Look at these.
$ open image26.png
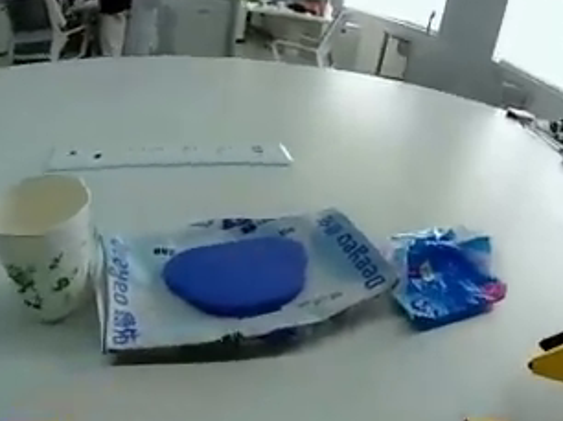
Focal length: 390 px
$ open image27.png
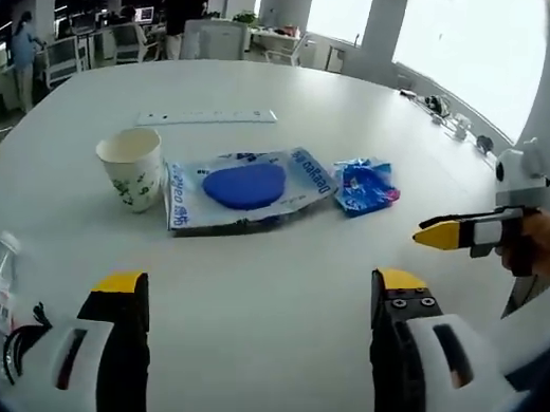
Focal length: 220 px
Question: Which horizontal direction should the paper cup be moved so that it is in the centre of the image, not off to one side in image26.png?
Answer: right

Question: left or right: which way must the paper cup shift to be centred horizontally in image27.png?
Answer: right

